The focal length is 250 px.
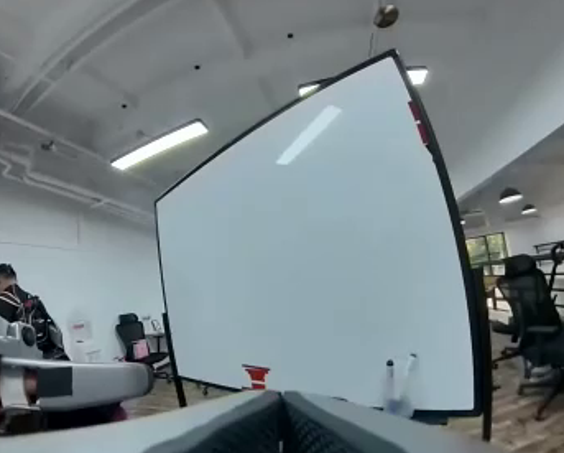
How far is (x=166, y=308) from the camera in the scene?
1.093 metres

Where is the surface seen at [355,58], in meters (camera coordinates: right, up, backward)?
(0.915, 2.147, -2.851)

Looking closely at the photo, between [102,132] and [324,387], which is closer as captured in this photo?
[324,387]

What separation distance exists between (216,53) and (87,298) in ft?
11.655

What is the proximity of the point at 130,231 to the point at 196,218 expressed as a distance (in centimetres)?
371.4

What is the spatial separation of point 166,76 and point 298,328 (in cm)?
321.2

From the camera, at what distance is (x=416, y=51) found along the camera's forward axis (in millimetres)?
2528

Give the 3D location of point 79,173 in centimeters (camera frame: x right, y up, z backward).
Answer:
(-301.7, 89.4, -314.6)

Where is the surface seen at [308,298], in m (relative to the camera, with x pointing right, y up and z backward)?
(0.073, -0.197, -0.652)

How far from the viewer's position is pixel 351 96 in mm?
642

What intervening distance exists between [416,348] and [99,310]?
394.1cm

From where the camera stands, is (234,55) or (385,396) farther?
(234,55)

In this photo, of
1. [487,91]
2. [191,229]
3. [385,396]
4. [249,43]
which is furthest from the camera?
[487,91]

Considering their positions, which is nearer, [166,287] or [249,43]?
[166,287]

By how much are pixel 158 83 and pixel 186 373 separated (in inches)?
124.26

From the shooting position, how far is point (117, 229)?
3.707 m

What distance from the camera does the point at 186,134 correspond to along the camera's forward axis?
2.547 meters

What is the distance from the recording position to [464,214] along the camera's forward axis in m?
4.435

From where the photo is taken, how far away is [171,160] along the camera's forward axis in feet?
13.449

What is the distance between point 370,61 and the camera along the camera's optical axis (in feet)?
2.024

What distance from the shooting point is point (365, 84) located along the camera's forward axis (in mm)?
619

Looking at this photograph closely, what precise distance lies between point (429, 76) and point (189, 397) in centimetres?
509.8

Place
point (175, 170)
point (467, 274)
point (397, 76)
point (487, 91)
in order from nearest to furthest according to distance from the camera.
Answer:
point (467, 274) → point (397, 76) → point (487, 91) → point (175, 170)
